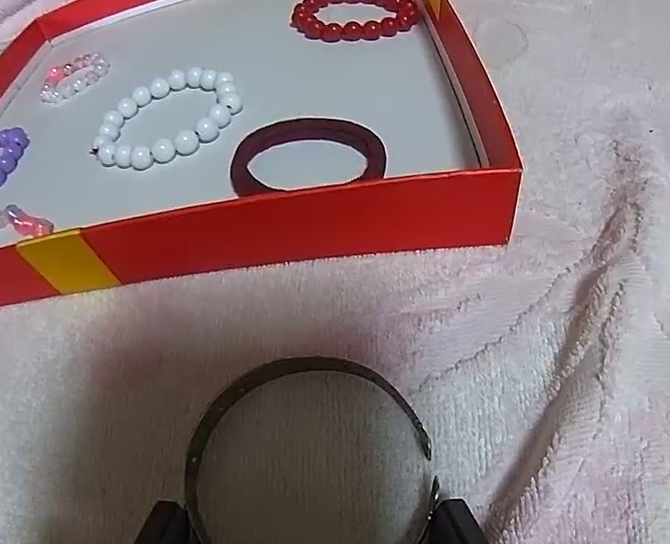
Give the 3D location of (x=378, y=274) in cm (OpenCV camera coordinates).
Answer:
(1.3, 0.1, 15.5)

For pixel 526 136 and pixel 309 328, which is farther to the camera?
pixel 526 136

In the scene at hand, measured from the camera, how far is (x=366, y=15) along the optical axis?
0.26 metres

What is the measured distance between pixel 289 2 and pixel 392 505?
27.9 centimetres

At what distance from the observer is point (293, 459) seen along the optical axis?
123 mm

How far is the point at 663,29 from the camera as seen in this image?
262 millimetres

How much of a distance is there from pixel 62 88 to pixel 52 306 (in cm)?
16.5

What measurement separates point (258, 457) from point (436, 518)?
0.05 m

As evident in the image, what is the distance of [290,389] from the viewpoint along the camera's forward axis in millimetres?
135

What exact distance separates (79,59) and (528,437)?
0.31 metres

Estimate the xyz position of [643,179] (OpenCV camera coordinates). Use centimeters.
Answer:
(11.3, -3.9, 17.2)

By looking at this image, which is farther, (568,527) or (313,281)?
(313,281)

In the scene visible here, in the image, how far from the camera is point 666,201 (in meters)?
0.17

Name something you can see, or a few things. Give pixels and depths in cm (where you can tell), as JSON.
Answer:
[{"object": "dark red bangle", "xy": [308, 153]}, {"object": "dark metal cuff bangle", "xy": [308, 490]}, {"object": "red tray", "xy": [207, 256], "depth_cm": 15.7}]

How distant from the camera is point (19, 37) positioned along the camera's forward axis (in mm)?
305

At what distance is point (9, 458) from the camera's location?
13.3 centimetres

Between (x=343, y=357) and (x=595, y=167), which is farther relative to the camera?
(x=595, y=167)

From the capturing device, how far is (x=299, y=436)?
127 mm
